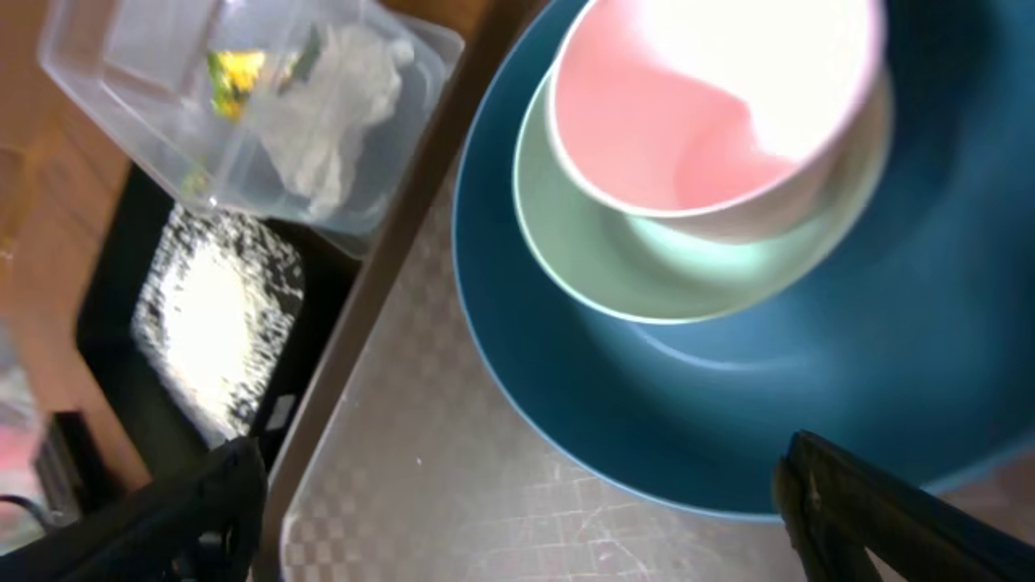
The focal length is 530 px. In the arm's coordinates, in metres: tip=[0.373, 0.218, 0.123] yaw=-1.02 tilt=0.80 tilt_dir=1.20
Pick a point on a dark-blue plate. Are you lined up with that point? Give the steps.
Dark-blue plate: pixel (878, 358)
Going straight down, the gripper lands at: (674, 434)
Gap right in the picture ≈ 0.063 m
Gap up in the picture ≈ 0.027 m
Picture right, in the arm's axes = (cos(yaw), sin(yaw)) = (cos(-1.02), sin(-1.02)) = (0.523, -0.852)
Picture up, in the arm's axes = (-sin(yaw), cos(yaw)) = (0.852, 0.523)
Move = gap right · picture right + gap up · picture up = 0.063 · (0.523, -0.852) + 0.027 · (0.852, 0.523) = (0.056, -0.040) m
Goal = tip + move = (0.373, 0.218) + (0.056, -0.040) = (0.429, 0.178) m
Distance to move = √(0.056² + (-0.040)²) = 0.069 m
Lined up (within 0.02 m)? 0.069 ≥ 0.02, so no
